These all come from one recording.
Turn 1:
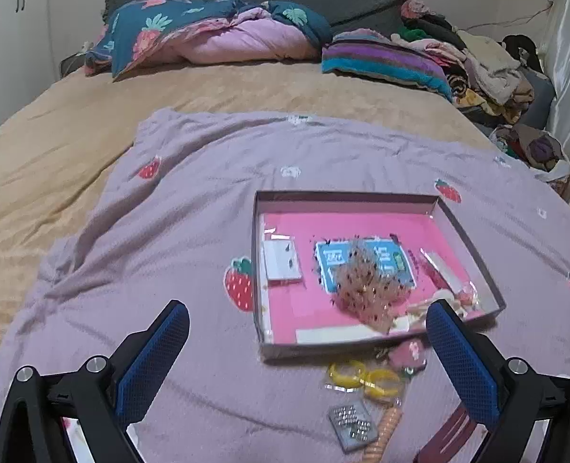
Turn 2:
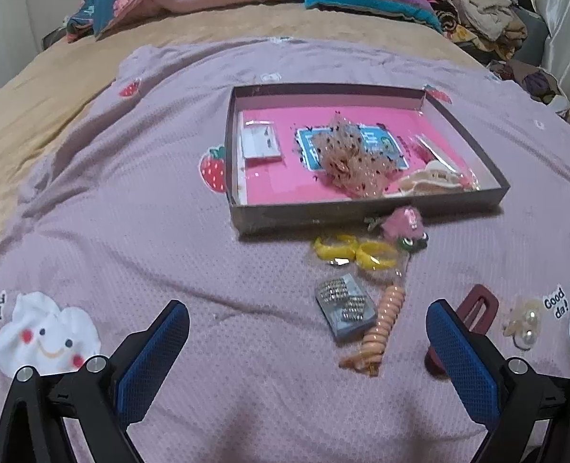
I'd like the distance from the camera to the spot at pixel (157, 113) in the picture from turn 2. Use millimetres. 357 mm, roughly.
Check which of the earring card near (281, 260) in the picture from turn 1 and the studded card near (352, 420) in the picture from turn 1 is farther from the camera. The earring card is farther.
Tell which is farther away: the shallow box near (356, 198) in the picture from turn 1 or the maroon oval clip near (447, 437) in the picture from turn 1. The shallow box is further away.
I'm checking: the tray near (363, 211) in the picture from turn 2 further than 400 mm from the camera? No
